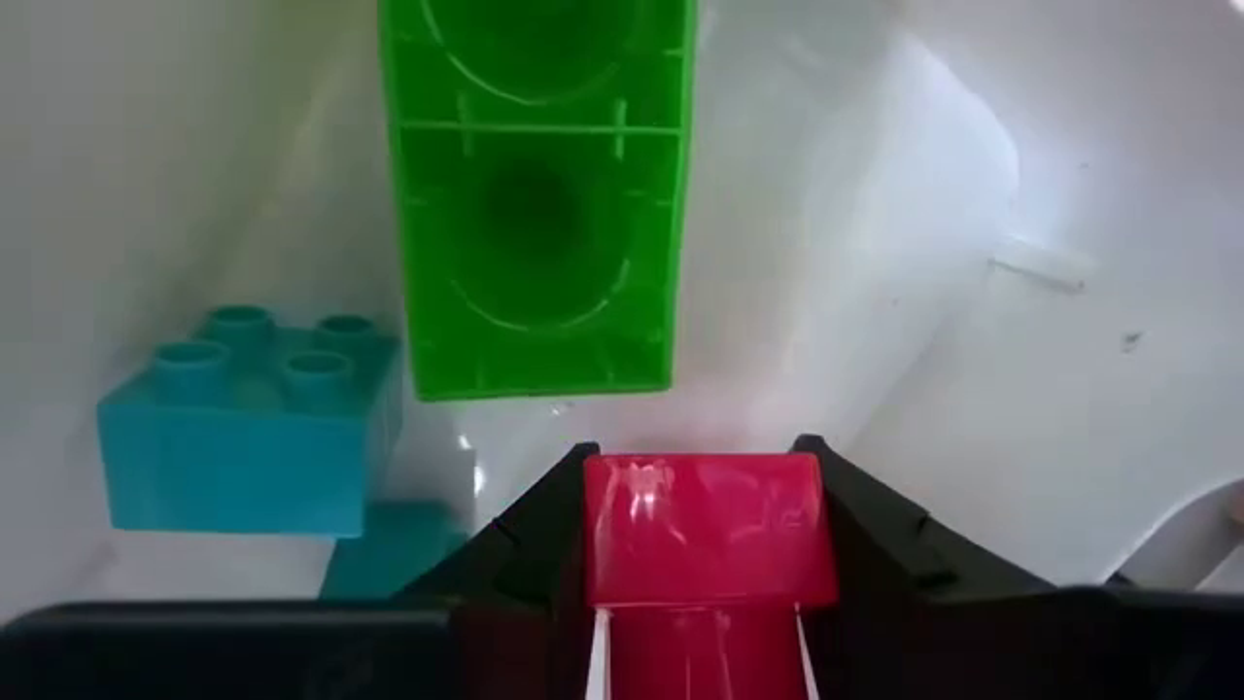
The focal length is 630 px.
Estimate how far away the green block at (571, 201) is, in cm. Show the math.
Physical size: about 3.6 cm
Endpoints: (397, 201), (685, 201)
Apparent size = 685 - 397 = 288 px
Distance = focal length * physical size / apparent size = 630 * 3.6 / 288 = 7.9 cm
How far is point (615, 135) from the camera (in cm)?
7.9
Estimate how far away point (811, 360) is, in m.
0.143
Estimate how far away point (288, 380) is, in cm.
9.1
